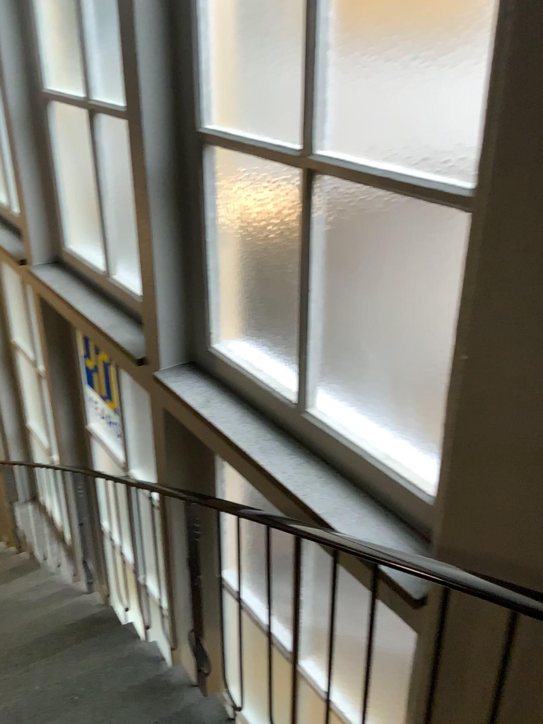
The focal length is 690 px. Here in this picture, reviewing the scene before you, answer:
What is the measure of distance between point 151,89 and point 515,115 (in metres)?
1.66

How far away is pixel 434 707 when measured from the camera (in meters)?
1.82

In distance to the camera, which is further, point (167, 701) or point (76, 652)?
point (76, 652)

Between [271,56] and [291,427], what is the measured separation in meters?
1.33

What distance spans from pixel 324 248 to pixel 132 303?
1667 millimetres

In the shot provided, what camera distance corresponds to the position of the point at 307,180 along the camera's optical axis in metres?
2.09

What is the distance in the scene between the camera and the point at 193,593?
3.38 metres

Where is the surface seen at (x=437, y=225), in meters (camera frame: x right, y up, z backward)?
(0.41, 0.34, -1.70)

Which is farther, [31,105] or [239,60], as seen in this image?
[31,105]

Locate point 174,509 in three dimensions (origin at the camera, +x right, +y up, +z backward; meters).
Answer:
(-0.47, -0.71, -3.36)

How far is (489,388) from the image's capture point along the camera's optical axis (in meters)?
1.39

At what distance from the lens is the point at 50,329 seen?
14.9 ft

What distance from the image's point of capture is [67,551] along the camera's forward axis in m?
4.63

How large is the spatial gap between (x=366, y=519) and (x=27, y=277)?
2.94 meters

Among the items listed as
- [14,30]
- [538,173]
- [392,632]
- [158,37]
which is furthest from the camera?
[14,30]

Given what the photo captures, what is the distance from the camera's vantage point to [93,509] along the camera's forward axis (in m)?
4.12

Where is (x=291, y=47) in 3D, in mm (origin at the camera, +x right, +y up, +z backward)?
(67, 1052, -2272)

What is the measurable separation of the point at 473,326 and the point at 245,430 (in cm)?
129

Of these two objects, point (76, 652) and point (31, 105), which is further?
point (31, 105)

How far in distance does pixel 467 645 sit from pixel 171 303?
5.71ft

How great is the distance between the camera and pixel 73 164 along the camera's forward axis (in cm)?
396

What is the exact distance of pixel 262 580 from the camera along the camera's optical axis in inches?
125

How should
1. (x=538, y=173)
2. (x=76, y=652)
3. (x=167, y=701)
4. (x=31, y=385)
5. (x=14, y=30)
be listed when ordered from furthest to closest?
(x=31, y=385) → (x=14, y=30) → (x=76, y=652) → (x=167, y=701) → (x=538, y=173)
